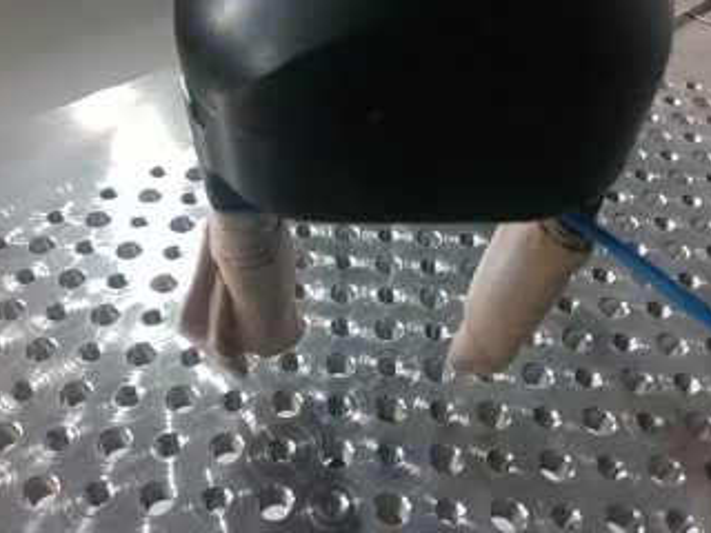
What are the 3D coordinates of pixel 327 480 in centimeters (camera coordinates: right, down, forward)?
(-0.7, 5.4, 16.7)

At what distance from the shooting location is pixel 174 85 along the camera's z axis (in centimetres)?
29.5

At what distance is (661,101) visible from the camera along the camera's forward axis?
1.005ft

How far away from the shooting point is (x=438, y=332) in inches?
8.03

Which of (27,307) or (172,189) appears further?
(172,189)

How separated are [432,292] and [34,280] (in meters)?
0.12

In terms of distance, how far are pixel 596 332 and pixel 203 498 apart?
4.91 inches

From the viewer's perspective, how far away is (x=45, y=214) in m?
0.23

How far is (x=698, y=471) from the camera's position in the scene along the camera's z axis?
175mm

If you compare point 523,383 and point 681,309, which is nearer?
point 523,383

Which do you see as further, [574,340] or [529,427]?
[574,340]

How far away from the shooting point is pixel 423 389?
18.8 centimetres

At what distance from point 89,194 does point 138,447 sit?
0.353ft

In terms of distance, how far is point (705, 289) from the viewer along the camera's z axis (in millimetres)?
222

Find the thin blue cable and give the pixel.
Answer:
(696, 305)

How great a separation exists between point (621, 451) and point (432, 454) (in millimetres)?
50

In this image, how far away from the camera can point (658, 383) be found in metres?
0.20

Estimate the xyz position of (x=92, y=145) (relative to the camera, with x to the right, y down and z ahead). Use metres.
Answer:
(-0.102, -0.047, 0.262)
